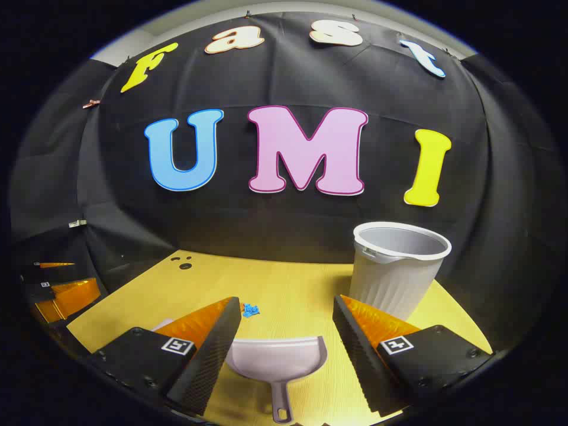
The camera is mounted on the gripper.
(1) what depth is the desk @ 286,284 at
a: 1041 mm
b: 553 mm
Solution: b
(2) Along the optical axis, what's the offset from the dustpan @ 277,361 to point 233,213?
a: 199 mm
b: 107 mm
c: 372 mm
Solution: c
(3) What's the depth to point 397,234?
a: 418 mm
b: 1119 mm
c: 684 mm
Solution: a
(4) Camera distance of the bin @ 395,268?
a: 268 mm
b: 528 mm
Solution: a
(5) i need the depth for point 203,258
a: 694 mm
b: 389 mm
Solution: a
